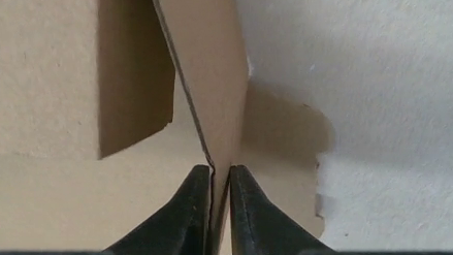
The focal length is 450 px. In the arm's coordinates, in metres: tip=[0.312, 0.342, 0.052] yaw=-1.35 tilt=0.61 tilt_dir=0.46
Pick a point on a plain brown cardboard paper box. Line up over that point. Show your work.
Plain brown cardboard paper box: at (1, 9)
Spot straight below the gripper: (219, 173)
Error right in the image ≈ -0.032 m
Error up in the image ≈ 0.055 m
Image right, in the arm's axes = (cos(yaw), sin(yaw)) = (cos(-1.35), sin(-1.35)) = (0.219, -0.976)
Image up, in the arm's axes = (-sin(yaw), cos(yaw)) = (0.976, 0.219)
Move = error right × image right + error up × image up = -0.032 × (0.219, -0.976) + 0.055 × (0.976, 0.219) = (0.047, 0.043) m
Goal = tip + move = (0.312, 0.342) + (0.047, 0.043) = (0.359, 0.385) m
Distance to move = √(0.047² + 0.043²) = 0.064 m
Lined up before the move (within 0.02 m)? 0.064 ≥ 0.02, so no
